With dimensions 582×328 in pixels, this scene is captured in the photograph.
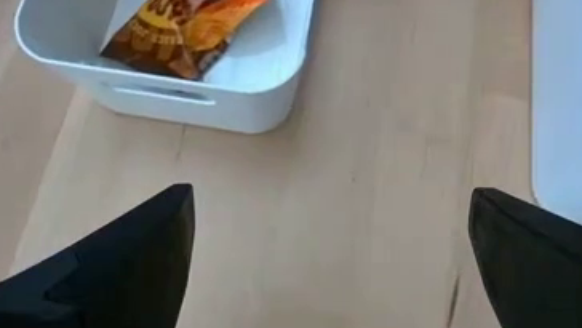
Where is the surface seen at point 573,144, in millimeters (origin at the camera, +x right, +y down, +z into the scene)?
(130, -9, 242)

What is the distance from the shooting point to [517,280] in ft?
0.30

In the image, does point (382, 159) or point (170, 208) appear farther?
point (382, 159)

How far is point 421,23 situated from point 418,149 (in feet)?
0.27

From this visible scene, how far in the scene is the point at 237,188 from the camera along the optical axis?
0.29m

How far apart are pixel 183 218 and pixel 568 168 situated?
215 mm

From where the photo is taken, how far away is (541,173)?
0.929 feet

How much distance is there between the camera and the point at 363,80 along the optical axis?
12.27 inches

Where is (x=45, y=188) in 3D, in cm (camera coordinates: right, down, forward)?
(-14.2, 1.4, 29.5)

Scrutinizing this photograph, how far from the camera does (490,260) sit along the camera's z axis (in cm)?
9.9

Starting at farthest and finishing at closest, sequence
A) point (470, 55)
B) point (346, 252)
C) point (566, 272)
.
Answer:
point (470, 55) → point (346, 252) → point (566, 272)

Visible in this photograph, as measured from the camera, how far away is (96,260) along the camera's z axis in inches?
2.83

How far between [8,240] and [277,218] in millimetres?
151

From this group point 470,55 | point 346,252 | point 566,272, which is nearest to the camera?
point 566,272

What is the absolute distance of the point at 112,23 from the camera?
12.51 inches

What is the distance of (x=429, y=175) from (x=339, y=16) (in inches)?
4.45

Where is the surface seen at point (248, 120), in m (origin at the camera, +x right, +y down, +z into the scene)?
(-0.023, -0.023, 0.274)

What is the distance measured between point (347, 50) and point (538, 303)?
0.25 m

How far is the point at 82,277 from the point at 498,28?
1.030 feet

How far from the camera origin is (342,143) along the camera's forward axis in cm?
30.2

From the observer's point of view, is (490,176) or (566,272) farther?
(490,176)

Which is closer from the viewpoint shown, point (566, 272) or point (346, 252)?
point (566, 272)

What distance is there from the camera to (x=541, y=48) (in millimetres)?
291
